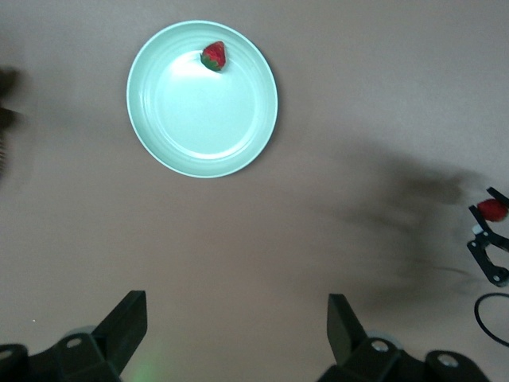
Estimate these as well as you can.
Q: left shift needed to align gripper with the pale mint-green plate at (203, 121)?
[A] Yes
[B] No
A: [A] Yes
Q: My fingers need to get to the red strawberry at (212, 56). Left or right, up or down, forward or back, by how much each?
[A] left 4.5 centimetres, down 21.3 centimetres, forward 23.3 centimetres
[B] right 4.5 centimetres, up 21.3 centimetres, forward 23.3 centimetres
[C] right 4.5 centimetres, down 21.3 centimetres, forward 23.3 centimetres
[D] left 4.5 centimetres, up 21.3 centimetres, forward 23.3 centimetres
A: [D] left 4.5 centimetres, up 21.3 centimetres, forward 23.3 centimetres
Q: Report the distance the pale mint-green plate lies ahead of the fingertips along the gripper's heading.
[A] 46.8 centimetres
[B] 131.5 centimetres
[C] 78.4 centimetres
[D] 27.9 centimetres
A: [D] 27.9 centimetres
Q: Which direction along the image's vertical axis must the gripper shift to point at the pale mint-green plate?
[A] down
[B] up
A: [B] up
